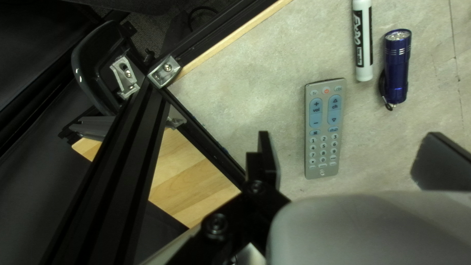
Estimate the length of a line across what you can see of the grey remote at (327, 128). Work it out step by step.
Actual span ≈ 4.8 cm
Edges: (304, 128), (341, 128)
Apparent span = 341 - 304 = 37 px
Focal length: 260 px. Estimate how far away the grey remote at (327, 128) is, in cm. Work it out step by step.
Depth = focal length * actual span / apparent span = 260 * 4.8 / 37 = 33.7 cm
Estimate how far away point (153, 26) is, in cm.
110.7
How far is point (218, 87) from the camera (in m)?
0.312
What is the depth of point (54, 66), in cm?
73.4
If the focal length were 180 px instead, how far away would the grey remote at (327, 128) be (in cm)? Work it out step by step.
Depth = focal length * actual span / apparent span = 180 * 4.8 / 37 = 23.4 cm
